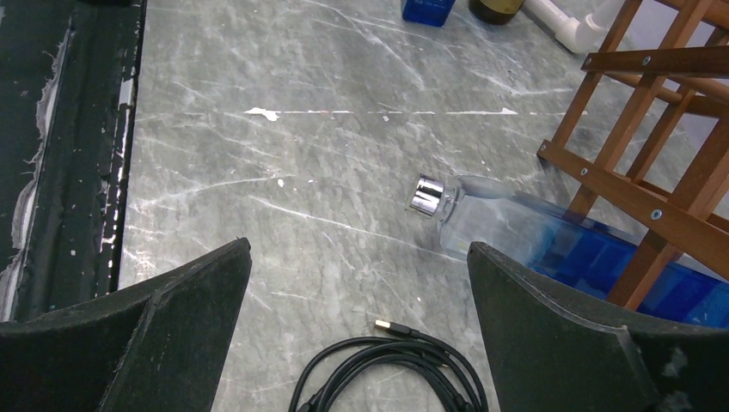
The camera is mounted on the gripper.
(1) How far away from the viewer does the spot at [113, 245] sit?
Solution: 308 mm.
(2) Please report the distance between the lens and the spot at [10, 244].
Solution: 288 mm.
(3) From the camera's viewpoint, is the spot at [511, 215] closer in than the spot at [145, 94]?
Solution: Yes.
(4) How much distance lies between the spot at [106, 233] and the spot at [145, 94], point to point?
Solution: 148 mm.
